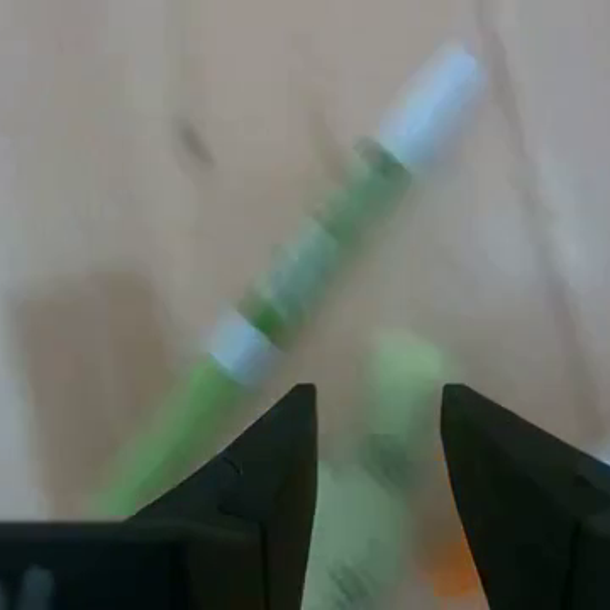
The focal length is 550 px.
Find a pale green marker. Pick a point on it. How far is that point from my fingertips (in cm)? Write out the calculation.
Where the fingertips would meet: pixel (380, 401), depth ≈ 10.9 cm
Pale green marker: pixel (255, 329), depth ≈ 12.9 cm
Forward = object depth - fingertip depth = 12.9 - 10.9 = 2.0 cm
Right of the fingertips ≈ -2.8 cm
Down from the fingertips ≈ -1.3 cm
Distance = √(forward² + right² + down²) = √(2.0² + (-2.8)² + (-1.3)²) = 3.7 cm
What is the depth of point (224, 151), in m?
0.13
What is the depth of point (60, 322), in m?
0.13
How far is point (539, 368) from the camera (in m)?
0.12
